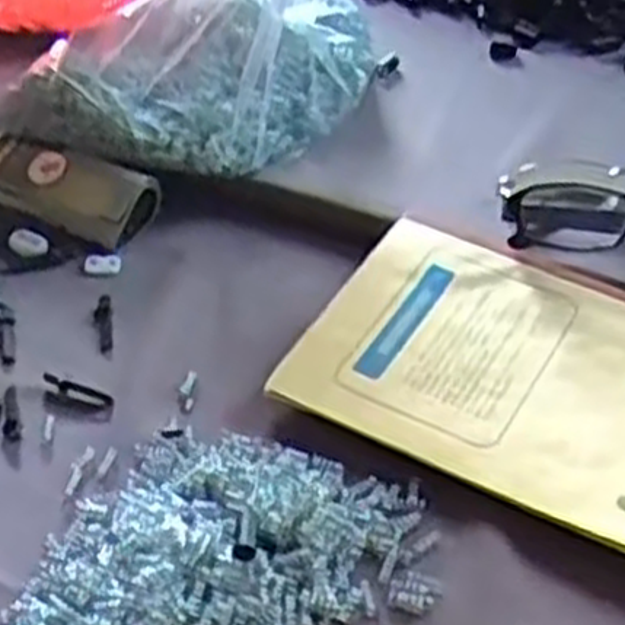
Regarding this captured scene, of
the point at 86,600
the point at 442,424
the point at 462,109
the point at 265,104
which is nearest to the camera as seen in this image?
the point at 86,600

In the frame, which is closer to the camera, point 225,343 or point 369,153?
point 225,343

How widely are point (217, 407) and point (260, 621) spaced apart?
0.12 metres

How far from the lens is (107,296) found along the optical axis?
556mm

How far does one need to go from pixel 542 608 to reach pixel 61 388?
0.23 metres

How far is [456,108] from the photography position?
0.71 m

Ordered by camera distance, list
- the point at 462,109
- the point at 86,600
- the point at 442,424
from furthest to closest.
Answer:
the point at 462,109 > the point at 442,424 > the point at 86,600

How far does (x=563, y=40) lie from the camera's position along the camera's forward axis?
2.509 ft

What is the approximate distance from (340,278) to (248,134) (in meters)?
0.11

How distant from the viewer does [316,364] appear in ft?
1.63

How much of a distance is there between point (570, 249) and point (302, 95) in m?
0.19

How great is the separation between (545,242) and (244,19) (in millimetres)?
244

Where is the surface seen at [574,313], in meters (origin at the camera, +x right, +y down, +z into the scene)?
(0.124, 0.000, 0.533)

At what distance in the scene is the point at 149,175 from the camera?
1.985ft

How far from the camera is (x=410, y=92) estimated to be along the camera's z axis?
70.7cm

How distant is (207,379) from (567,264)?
18.7 cm

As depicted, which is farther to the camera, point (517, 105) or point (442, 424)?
point (517, 105)

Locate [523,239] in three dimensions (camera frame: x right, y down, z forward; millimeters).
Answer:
(108, -37, 569)

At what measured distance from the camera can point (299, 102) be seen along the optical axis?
0.65m

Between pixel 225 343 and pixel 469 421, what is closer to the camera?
pixel 469 421

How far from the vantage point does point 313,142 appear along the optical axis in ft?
2.11

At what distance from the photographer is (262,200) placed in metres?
0.61

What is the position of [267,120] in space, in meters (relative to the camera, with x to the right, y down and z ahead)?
(-0.026, -0.111, 0.631)
